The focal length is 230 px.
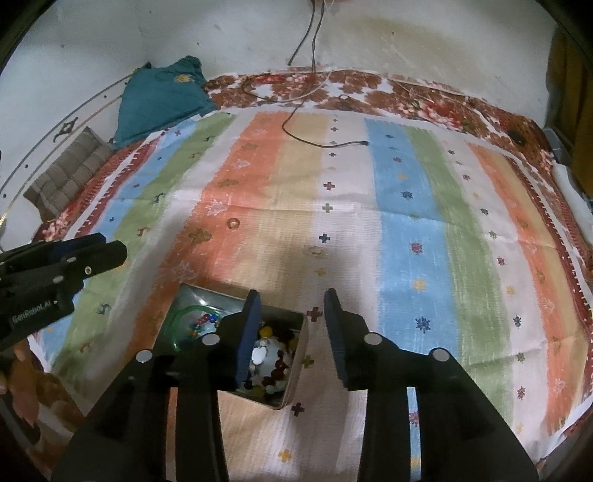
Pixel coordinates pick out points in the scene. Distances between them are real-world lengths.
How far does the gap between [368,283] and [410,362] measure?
21.7cm

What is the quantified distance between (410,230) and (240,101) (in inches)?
28.47

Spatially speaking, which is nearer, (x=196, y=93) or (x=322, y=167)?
(x=322, y=167)

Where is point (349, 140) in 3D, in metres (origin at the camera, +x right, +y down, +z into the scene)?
(0.125, -0.238, 0.483)

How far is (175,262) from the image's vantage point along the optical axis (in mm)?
303

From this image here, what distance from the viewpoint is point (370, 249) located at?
30.5cm

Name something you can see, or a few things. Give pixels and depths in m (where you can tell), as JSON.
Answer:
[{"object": "striped folded cloth", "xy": [66, 170]}, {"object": "open metal tin", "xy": [296, 356]}, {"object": "black cable", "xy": [327, 146]}, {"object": "teal cloth", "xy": [159, 100], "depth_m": 0.620}, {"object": "green bangle", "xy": [180, 314]}]

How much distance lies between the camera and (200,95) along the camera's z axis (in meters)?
0.671

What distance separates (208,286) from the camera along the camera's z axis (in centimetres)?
28.5

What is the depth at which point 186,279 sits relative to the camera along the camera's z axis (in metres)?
0.286

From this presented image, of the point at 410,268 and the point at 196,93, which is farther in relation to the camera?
the point at 196,93

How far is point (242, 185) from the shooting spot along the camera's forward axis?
40.4 centimetres

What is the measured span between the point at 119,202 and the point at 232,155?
0.975 ft

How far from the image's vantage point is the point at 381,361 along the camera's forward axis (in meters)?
0.067

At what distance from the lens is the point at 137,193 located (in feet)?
1.393

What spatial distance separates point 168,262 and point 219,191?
0.162 meters

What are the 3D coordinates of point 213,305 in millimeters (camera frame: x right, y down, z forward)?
(-95, 72, 244)

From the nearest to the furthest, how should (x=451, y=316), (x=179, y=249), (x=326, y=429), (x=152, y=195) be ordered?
(x=326, y=429)
(x=451, y=316)
(x=179, y=249)
(x=152, y=195)
